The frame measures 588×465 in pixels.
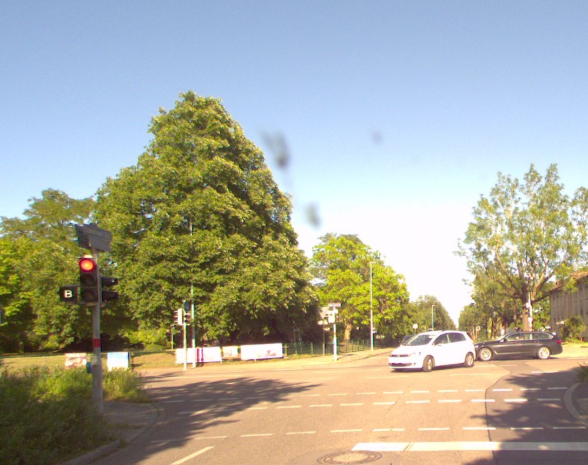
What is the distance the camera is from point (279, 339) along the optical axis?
40.1 meters

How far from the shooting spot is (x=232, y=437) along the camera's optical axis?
8359 millimetres

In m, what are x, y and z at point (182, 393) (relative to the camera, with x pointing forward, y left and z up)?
(16.48, 3.12, -4.69)

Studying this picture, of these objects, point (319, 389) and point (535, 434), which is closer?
point (535, 434)

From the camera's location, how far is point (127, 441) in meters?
9.04

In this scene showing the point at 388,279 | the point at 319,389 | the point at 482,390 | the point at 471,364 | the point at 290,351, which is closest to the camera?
the point at 482,390

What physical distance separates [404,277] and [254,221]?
2176cm

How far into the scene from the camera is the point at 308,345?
140 feet

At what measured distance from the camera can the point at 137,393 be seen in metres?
15.6

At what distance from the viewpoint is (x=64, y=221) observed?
5592 centimetres

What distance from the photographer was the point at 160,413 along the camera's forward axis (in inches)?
491

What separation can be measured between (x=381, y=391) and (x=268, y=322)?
834 inches

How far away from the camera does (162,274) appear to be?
32.3 m

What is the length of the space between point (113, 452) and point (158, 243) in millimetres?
24637

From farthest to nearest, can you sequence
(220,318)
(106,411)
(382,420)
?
(220,318) → (106,411) → (382,420)

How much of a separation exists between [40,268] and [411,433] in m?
30.0

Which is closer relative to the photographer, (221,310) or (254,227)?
(221,310)

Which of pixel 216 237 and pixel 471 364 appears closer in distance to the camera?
pixel 471 364

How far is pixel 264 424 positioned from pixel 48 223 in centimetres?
4990

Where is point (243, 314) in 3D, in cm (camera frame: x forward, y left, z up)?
(3279, 271, -479)

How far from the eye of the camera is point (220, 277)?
32987 millimetres

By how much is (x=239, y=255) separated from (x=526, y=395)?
24541 millimetres

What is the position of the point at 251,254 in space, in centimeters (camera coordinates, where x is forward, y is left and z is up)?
(3377, 221, -137)
